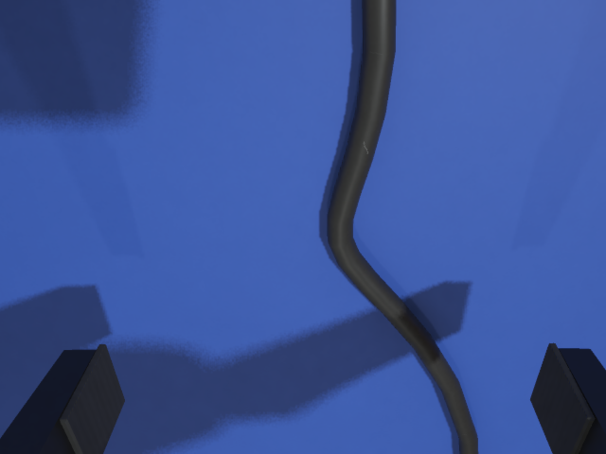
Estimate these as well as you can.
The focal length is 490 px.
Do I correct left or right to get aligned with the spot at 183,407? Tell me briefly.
Going by the photo, left.
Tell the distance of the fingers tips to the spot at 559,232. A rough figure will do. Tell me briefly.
The spot at 559,232 is 6 cm away.
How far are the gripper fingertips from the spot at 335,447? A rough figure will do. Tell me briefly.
Approximately 7 cm.
